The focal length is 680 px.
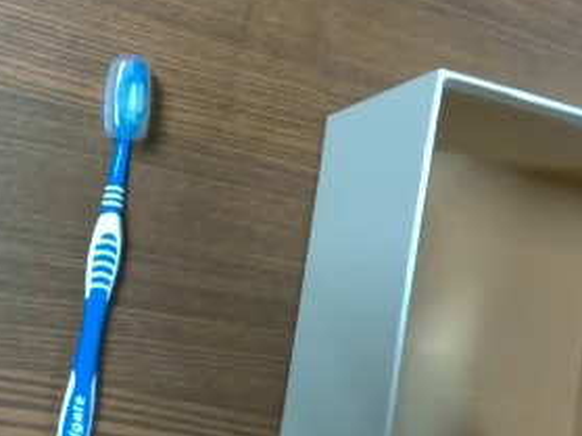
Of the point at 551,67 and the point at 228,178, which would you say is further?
the point at 551,67

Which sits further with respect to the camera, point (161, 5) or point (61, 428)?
point (161, 5)

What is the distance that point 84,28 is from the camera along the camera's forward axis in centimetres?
30.4

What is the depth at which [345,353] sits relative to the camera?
0.273 metres

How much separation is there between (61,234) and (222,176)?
0.256 ft

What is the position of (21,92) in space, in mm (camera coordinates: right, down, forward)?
(-117, -54, 293)

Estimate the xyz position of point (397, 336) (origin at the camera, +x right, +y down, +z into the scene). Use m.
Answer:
(0.037, 0.042, 0.237)

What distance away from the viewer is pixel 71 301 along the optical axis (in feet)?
0.973

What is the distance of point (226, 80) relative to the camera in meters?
0.326

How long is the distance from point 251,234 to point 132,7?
0.390ft

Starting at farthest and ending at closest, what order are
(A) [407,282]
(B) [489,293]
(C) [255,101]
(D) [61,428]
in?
(B) [489,293], (C) [255,101], (D) [61,428], (A) [407,282]

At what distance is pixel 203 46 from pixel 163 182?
0.068 metres

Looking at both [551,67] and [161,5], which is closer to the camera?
[161,5]

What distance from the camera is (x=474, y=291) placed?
37.0 centimetres

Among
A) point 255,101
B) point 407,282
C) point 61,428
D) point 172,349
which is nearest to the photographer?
point 407,282

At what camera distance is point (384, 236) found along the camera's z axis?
0.260 metres

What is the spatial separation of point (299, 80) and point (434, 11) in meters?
0.091

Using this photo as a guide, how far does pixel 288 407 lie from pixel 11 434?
4.90 inches

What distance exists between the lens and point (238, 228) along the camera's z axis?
325mm

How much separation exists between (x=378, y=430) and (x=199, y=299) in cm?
11.5

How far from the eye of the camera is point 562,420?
15.31 inches

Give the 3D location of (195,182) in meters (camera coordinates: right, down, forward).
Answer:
(-0.045, -0.017, 0.319)

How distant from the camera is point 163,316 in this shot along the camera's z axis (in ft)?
1.018
